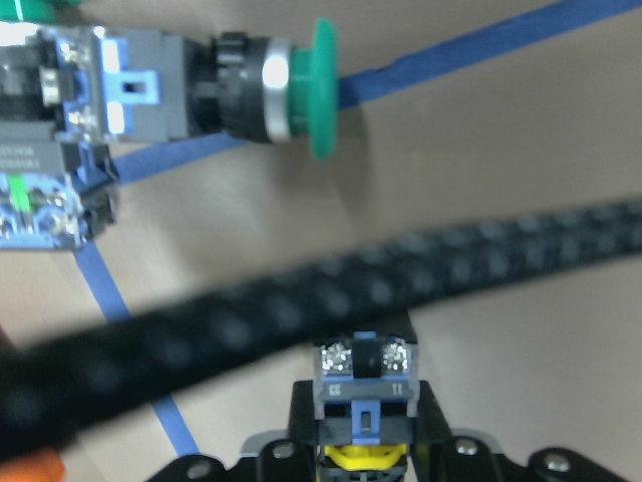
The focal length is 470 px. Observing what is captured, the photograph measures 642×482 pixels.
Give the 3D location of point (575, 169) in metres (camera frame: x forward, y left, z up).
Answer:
(0.196, -0.106, 0.031)

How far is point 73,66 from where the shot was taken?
14.3 cm

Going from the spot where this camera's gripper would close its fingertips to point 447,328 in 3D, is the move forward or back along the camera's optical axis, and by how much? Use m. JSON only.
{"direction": "forward", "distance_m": 0.059}

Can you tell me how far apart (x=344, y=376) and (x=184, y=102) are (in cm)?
9.5

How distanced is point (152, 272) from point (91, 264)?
2.6 centimetres

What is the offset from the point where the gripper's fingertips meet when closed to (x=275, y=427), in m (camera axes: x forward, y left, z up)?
(0.075, 0.037, -0.036)

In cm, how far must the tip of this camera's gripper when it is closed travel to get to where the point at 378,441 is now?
2.6

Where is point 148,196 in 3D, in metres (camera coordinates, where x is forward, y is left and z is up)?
(0.195, 0.073, 0.020)

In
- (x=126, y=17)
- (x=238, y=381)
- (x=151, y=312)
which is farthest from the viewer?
(x=238, y=381)

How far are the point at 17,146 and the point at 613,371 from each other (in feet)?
0.88

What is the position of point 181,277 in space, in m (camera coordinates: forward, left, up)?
(0.207, 0.063, -0.015)

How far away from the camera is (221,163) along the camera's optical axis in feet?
0.63

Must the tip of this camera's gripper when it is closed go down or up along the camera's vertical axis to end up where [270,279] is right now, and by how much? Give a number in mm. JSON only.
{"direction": "up", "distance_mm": 46}

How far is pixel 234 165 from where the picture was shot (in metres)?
0.19

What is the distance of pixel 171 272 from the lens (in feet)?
0.68

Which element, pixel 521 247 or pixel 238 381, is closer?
pixel 521 247

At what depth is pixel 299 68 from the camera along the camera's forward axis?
13.3 centimetres

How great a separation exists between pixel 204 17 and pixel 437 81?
0.09 m

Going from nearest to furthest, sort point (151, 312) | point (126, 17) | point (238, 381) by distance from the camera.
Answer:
point (151, 312) < point (126, 17) < point (238, 381)

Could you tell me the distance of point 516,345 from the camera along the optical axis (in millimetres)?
222

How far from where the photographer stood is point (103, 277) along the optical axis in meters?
0.21

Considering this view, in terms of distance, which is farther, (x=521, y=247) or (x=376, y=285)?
(x=521, y=247)

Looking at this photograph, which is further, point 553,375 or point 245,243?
point 553,375

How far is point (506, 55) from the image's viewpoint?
0.590ft

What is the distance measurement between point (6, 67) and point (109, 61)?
3.0 cm

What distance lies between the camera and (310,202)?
19.8 cm
